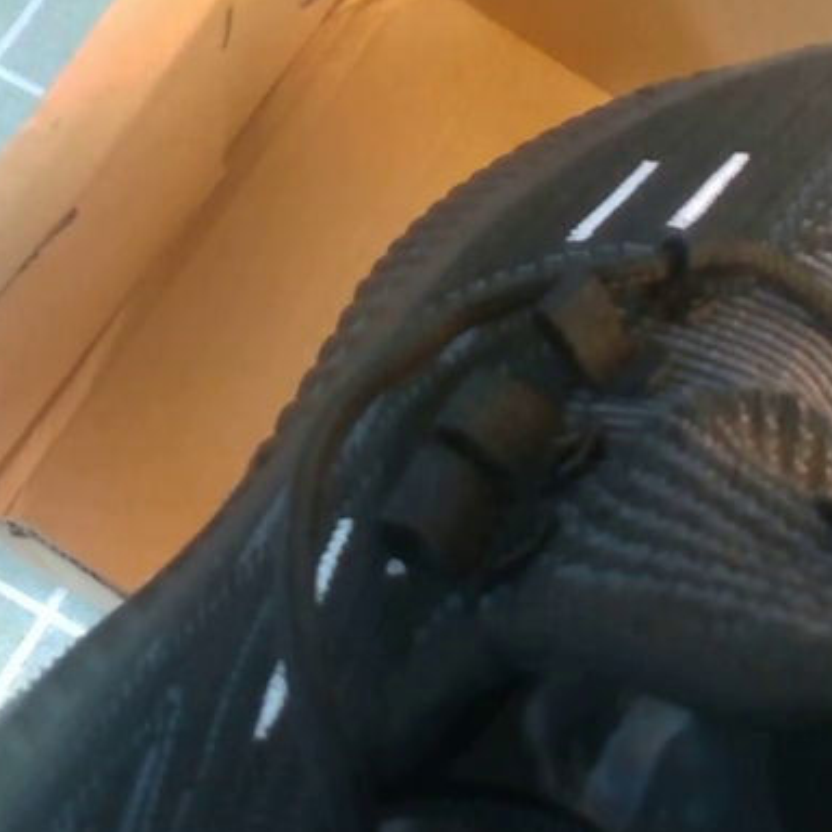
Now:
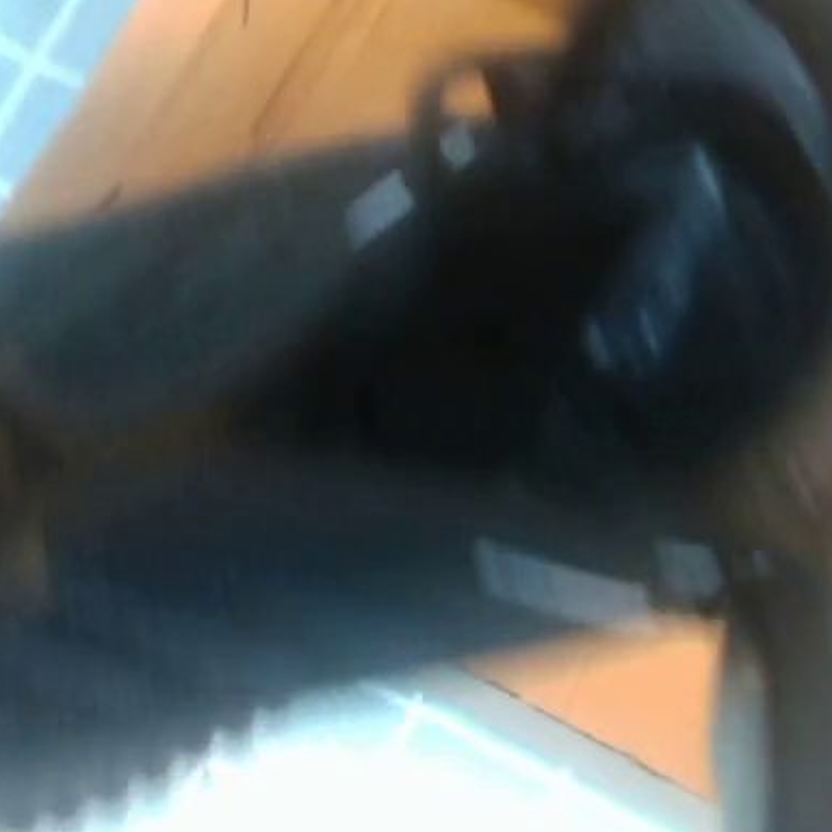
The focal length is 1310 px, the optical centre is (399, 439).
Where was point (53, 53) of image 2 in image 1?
[10, 59]
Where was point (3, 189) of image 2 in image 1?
out of view
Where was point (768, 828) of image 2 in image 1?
on the gripper
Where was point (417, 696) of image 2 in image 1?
hidden
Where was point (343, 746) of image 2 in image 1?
out of view
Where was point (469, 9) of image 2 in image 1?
[466, 45]
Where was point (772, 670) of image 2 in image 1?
on the gripper
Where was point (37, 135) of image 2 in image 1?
out of view
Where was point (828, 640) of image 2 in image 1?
on the gripper
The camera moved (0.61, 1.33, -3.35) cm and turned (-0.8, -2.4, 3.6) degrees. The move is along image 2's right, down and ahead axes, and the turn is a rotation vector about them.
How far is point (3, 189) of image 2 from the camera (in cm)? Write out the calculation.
In image 1: out of view, so can't triangulate
Estimated depth ≈ 40.6 cm
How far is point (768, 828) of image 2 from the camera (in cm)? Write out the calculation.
In image 1: it moves with the camera, so can't triangulate
Estimated depth ≈ 7.9 cm
